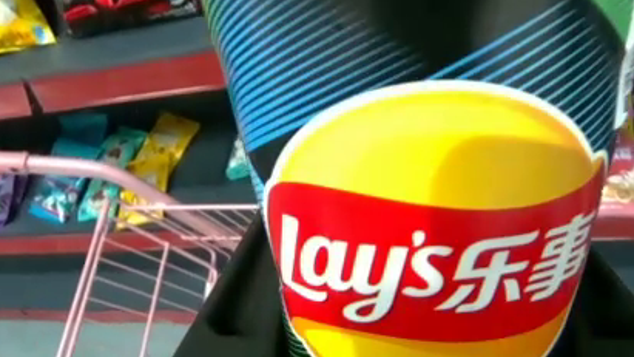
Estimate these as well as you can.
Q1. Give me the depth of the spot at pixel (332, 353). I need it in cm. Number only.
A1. 6.7

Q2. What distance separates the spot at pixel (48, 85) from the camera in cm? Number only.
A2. 65.9

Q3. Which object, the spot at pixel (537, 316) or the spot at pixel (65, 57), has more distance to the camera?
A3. spot at pixel (65, 57)

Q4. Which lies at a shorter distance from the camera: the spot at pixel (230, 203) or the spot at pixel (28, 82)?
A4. spot at pixel (28, 82)

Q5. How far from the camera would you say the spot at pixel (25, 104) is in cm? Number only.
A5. 68.9

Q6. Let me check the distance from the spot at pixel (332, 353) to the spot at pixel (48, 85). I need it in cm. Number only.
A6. 69.2

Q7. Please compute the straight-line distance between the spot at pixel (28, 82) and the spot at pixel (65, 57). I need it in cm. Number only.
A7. 6.0

